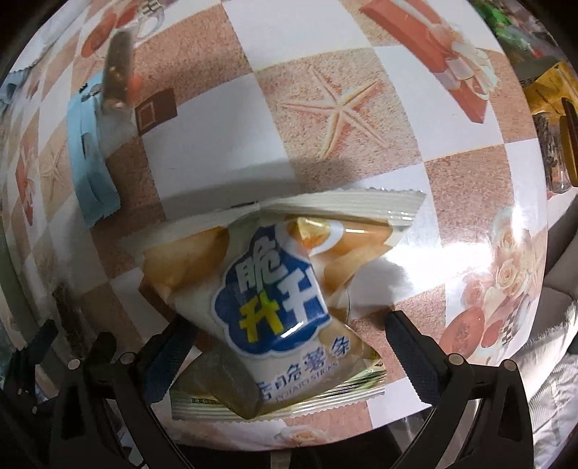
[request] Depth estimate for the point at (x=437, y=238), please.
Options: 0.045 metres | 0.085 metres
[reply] 0.085 metres
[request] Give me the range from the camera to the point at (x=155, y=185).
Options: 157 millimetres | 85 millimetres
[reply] 85 millimetres
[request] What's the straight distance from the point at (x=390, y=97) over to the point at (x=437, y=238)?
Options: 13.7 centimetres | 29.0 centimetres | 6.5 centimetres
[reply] 6.5 centimetres
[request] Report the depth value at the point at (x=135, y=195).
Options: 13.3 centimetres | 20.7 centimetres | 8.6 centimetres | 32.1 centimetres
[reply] 8.6 centimetres
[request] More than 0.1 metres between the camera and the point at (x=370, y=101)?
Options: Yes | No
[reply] No
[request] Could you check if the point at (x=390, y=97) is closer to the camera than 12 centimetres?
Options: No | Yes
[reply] Yes
